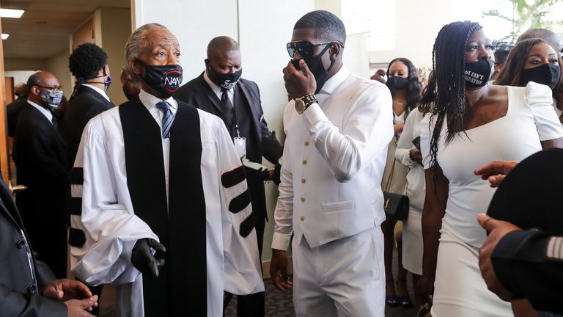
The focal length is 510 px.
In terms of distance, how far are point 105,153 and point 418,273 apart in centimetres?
233

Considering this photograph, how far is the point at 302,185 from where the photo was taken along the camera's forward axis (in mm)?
2170

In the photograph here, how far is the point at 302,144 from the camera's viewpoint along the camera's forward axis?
2209mm

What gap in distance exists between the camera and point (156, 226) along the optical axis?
211 centimetres

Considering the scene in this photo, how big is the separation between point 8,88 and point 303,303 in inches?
768

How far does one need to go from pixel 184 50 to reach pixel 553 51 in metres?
2.65

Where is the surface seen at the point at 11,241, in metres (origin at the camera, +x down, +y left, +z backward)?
(0.26, 0.84, -1.60)

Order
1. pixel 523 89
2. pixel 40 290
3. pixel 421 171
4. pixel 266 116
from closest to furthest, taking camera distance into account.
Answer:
pixel 40 290 < pixel 523 89 < pixel 421 171 < pixel 266 116

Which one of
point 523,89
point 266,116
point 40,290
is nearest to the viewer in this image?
point 40,290

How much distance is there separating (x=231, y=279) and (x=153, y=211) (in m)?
0.47

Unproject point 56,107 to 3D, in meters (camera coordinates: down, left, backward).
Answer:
(-0.43, 1.91, -4.33)

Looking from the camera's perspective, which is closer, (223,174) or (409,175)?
(223,174)

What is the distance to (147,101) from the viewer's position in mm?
2209

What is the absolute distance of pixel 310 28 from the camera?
215cm

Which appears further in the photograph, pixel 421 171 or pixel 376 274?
pixel 421 171

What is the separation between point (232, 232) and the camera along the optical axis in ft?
7.41

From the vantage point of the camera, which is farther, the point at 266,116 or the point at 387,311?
the point at 266,116

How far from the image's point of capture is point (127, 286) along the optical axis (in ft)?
6.94

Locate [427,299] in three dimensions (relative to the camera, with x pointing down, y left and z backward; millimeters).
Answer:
(651, -671, -2361)

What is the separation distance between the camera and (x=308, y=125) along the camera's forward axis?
1987 mm

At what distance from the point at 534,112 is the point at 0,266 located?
1.97 meters

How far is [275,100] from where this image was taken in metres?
4.63

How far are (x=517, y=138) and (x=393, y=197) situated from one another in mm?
1584
